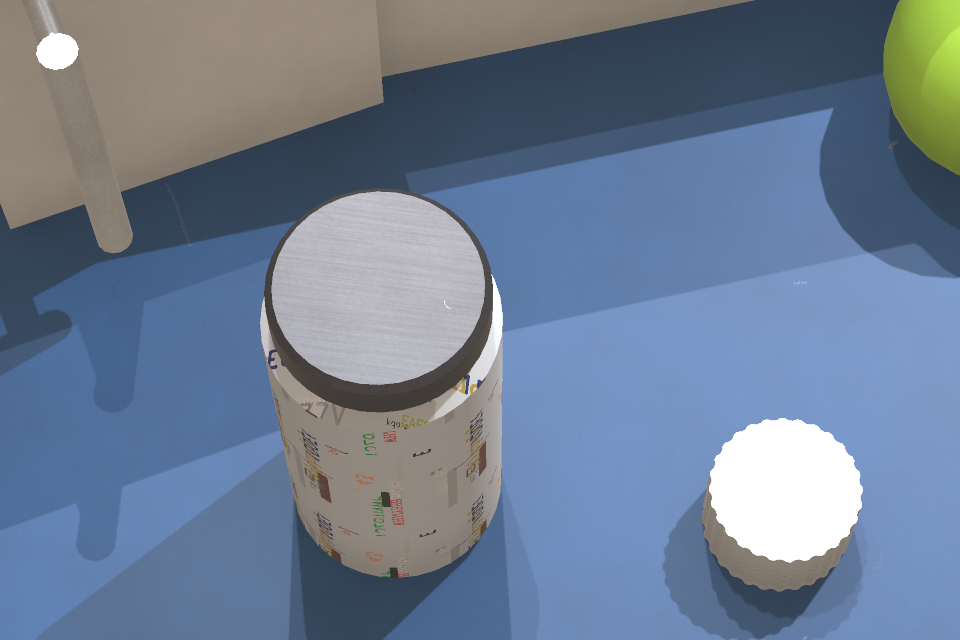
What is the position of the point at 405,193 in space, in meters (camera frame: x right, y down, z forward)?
(-0.019, -0.032, 0.635)

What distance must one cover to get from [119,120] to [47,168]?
1.12 inches

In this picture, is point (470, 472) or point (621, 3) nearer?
point (470, 472)

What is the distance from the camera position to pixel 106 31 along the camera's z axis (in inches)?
27.82

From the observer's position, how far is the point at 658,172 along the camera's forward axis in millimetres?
795

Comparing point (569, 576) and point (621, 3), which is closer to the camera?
point (569, 576)

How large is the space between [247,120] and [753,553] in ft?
0.687

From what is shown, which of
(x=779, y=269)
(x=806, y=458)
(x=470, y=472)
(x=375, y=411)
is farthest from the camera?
(x=779, y=269)

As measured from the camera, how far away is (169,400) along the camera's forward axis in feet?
2.502

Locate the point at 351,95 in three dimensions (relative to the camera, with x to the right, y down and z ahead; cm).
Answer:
(-4.1, -7.1, 79.1)

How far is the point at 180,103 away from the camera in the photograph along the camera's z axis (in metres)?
0.756

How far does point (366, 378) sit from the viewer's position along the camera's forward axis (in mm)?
613

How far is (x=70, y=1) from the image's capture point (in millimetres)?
687

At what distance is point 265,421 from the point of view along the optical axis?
0.760m

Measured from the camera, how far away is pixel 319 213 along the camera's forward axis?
632mm

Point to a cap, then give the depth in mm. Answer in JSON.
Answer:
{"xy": [781, 504], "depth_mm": 720}

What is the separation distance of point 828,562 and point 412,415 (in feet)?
0.526
